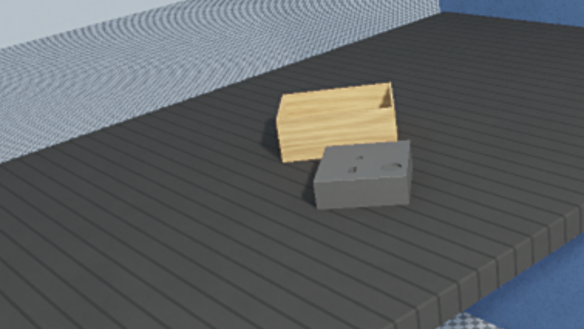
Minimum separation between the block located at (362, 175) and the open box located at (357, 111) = 0.042 metres
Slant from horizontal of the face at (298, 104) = 90 deg
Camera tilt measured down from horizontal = 22 deg
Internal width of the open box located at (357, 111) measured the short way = 0.090 metres
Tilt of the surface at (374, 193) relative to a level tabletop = 90 deg
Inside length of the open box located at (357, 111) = 0.130 metres
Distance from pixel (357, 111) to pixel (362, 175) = 0.134 metres
